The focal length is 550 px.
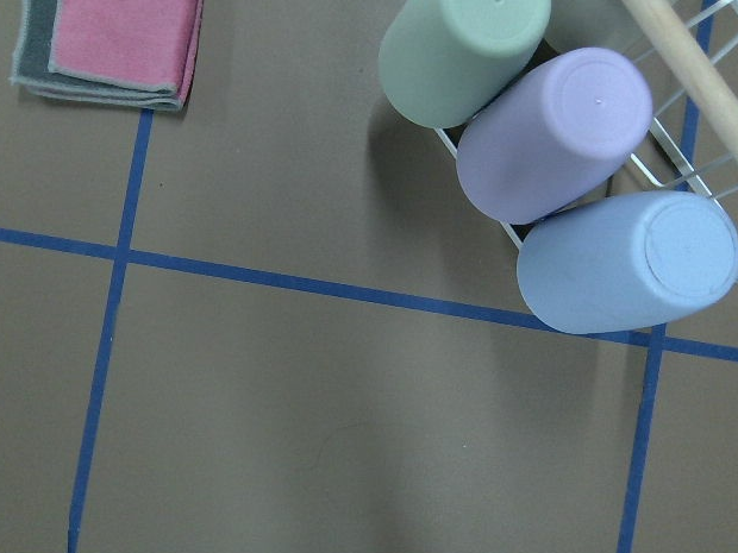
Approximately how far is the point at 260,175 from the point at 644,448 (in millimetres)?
346

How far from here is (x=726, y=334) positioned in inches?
15.66

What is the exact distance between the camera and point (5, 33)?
0.411 meters

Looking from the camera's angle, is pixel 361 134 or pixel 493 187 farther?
pixel 361 134

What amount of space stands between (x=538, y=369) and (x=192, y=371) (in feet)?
0.841

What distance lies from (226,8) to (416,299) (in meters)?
0.257

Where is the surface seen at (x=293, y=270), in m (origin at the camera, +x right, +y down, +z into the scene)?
(-0.056, -0.004, 0.407)

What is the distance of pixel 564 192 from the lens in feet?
0.919

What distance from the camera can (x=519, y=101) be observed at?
270mm

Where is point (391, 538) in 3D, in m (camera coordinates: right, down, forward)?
(0.016, 0.194, 0.407)

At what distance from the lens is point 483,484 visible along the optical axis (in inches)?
15.93

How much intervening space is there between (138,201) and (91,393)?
14.9cm

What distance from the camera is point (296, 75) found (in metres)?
0.405

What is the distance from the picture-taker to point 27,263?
41.3cm

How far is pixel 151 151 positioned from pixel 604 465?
407 mm

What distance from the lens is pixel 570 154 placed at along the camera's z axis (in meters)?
0.256

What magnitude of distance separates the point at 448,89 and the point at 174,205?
0.224 m

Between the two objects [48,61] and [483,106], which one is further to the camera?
[48,61]

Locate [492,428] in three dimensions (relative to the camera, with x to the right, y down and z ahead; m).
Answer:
(0.090, 0.112, 0.404)

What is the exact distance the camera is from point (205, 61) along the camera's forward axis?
0.407 meters

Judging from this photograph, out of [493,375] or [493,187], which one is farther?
[493,375]
